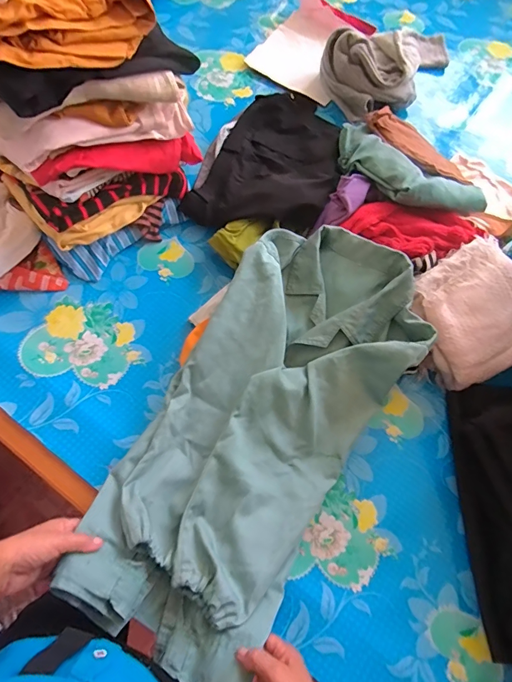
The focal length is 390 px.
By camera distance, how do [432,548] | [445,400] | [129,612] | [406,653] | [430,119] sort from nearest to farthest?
[129,612]
[406,653]
[432,548]
[445,400]
[430,119]

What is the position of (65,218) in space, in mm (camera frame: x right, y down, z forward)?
(-324, -209, 666)

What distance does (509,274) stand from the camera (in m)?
0.659

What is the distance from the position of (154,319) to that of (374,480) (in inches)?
18.76

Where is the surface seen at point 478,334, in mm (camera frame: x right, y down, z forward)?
(363, -10, 637)

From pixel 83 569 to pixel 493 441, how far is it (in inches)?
22.94

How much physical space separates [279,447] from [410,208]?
48.5 centimetres

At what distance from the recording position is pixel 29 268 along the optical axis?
2.410 ft

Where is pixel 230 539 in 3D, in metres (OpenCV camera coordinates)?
(-0.035, 0.273, 0.538)

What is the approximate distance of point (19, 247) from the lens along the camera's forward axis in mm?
710

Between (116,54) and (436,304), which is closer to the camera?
(116,54)

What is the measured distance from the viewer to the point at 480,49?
1024 millimetres

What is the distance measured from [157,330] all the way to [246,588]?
1.436 feet

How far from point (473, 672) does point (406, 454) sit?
29.6cm

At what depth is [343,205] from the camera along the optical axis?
0.719 metres

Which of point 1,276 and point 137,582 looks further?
point 1,276

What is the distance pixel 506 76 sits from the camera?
100.2cm

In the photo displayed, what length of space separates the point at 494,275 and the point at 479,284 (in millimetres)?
29

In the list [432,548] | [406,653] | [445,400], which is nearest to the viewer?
[406,653]

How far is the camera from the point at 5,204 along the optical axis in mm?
747

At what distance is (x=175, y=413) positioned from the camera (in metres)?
0.615

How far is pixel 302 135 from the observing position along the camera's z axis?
86.2 cm

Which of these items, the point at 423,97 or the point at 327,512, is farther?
the point at 423,97
